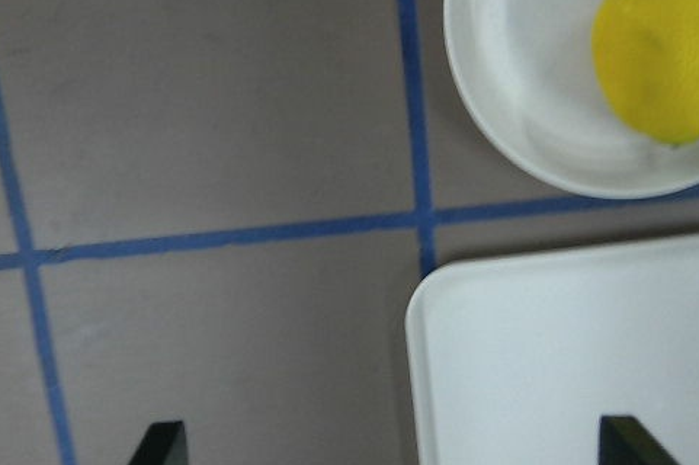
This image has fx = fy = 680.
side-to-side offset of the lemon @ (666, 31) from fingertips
13.8 centimeters right.
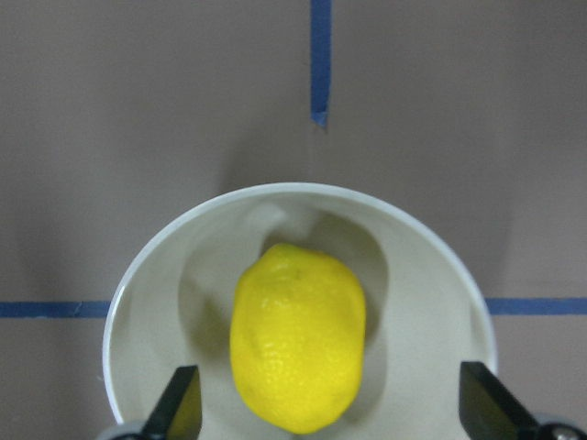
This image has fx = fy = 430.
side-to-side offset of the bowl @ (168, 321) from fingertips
7.2 centimeters left.
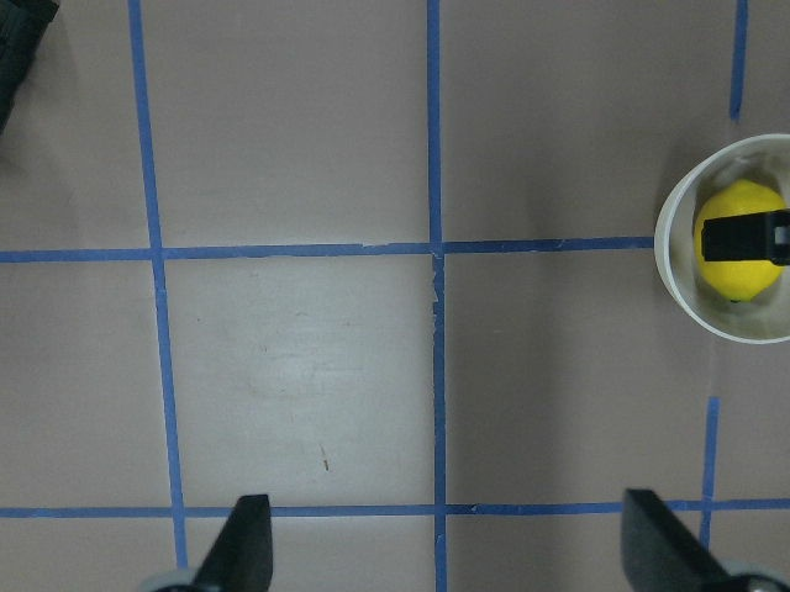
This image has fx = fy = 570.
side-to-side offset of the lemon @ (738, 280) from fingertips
24.2 centimeters right.
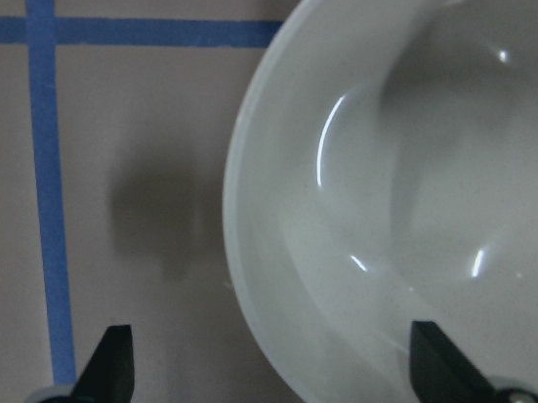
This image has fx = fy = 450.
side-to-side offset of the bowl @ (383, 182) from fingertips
4.9 centimeters right.
